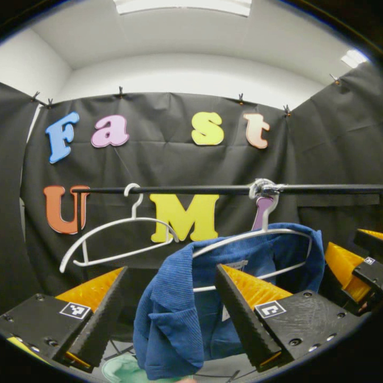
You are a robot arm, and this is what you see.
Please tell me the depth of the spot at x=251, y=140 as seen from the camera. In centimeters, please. Depth: 86.4 cm.
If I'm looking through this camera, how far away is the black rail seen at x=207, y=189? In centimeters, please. It's roughly 27.8 cm from the lens.
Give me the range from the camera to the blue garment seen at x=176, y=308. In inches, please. About 5.8 in.
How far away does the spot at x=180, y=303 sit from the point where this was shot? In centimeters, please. About 15.0 cm from the camera.
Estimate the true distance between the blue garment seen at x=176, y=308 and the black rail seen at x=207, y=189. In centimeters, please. Straight line: 20.5 cm.
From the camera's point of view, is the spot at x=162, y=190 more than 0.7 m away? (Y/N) N
